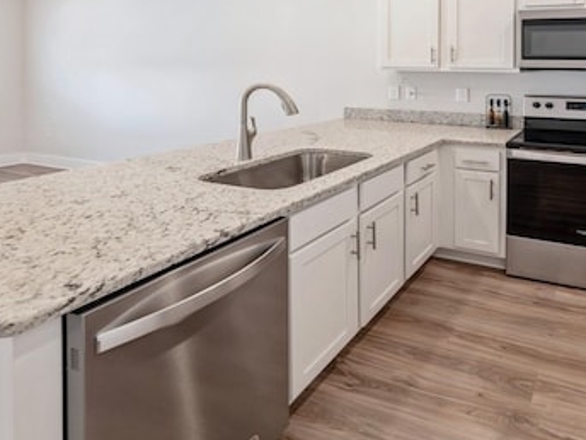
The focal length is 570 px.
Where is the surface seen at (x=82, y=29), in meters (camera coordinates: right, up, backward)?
(-2.38, 2.20, -7.11)

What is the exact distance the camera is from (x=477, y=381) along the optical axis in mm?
2413

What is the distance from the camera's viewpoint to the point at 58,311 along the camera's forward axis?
1127 millimetres

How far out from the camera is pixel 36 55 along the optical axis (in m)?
7.68

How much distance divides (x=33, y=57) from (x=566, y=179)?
6.81 metres

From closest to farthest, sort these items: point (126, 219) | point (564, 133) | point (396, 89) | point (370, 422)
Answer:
point (126, 219)
point (370, 422)
point (564, 133)
point (396, 89)

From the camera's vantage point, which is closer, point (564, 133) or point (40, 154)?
point (564, 133)

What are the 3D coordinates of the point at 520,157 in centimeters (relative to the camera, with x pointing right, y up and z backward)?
(140, 38, -337)

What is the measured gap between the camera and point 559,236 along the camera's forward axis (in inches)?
131

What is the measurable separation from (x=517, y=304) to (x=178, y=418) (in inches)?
91.7

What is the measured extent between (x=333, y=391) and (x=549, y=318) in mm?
1369

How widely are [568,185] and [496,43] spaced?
1151 millimetres

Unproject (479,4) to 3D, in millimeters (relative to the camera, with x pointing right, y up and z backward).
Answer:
(1268, 1467, -3752)

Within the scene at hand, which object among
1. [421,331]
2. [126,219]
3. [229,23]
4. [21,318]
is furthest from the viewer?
[229,23]

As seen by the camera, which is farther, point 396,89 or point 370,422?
point 396,89

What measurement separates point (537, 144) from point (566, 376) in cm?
152

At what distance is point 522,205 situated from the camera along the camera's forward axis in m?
3.44

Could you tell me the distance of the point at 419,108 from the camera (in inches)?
178

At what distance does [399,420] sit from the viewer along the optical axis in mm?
2183

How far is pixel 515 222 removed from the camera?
3494 mm

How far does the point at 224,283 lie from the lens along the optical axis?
1.53 meters

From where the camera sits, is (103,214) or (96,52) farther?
(96,52)

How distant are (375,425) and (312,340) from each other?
1.33 ft
